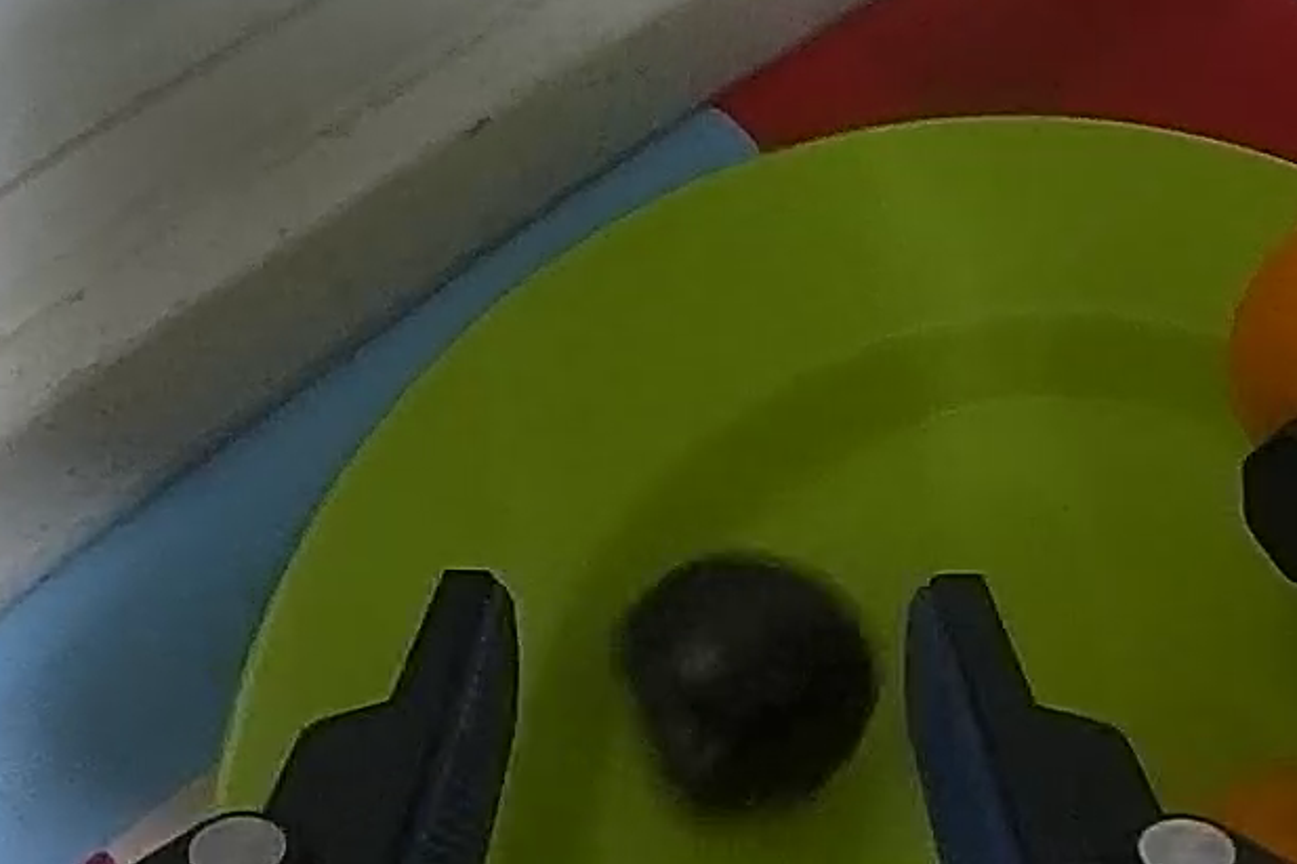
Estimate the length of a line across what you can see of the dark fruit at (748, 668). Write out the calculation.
Physical span ≈ 3.1 cm
Edge pixels: (707, 557), (797, 797)
Span in pixels = √((797 − 707)² + (797 − 557)²) = 256 px
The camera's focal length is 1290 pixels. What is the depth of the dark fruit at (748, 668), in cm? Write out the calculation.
Depth = focal length × physical span / span in pixels = 1290 × 3.1 / 256 = 15.6 cm
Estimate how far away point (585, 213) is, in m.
0.186
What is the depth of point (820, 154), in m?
0.191
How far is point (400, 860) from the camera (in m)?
0.081
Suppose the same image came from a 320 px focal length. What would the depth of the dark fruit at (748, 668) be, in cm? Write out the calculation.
Depth = focal length × physical span / span in pixels = 320 × 3.1 / 256 = 3.9 cm
